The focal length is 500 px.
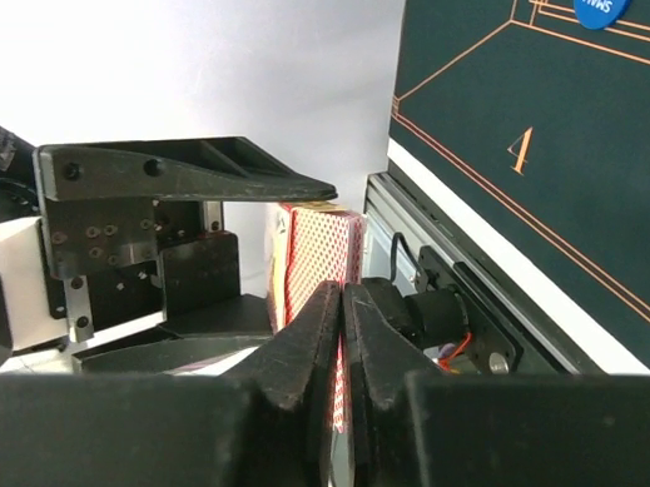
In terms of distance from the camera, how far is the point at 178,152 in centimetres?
22.2

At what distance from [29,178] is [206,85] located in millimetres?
388

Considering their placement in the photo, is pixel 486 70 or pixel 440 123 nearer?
pixel 486 70

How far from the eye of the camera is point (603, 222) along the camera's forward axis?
360 millimetres

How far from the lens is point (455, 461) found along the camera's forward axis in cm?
3.1

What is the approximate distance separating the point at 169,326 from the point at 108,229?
0.054 m

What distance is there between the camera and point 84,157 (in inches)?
7.74

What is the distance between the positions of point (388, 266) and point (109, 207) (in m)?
0.565

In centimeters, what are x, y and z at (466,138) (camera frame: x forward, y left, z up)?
(51.7, -15.2, 11.3)

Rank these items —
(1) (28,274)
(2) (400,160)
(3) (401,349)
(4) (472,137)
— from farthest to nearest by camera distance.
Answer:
(2) (400,160) → (4) (472,137) → (1) (28,274) → (3) (401,349)

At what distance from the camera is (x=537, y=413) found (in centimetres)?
3.2

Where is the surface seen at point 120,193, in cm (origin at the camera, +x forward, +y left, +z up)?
(20.1, 8.2, 2.0)

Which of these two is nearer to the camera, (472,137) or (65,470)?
(65,470)

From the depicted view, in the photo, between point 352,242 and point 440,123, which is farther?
point 440,123

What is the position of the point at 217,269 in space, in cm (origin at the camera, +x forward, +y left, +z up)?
(25.8, 5.5, -1.3)

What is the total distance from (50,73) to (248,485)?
2.125 ft

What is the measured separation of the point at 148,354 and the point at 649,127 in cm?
33.3

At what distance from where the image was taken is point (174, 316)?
0.824ft

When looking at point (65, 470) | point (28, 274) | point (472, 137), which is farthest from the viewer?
point (472, 137)

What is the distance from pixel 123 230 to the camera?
0.230 metres

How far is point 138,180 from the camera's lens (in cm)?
20.1

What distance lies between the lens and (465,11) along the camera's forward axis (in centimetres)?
48.7

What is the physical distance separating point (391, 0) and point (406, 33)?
0.181 ft
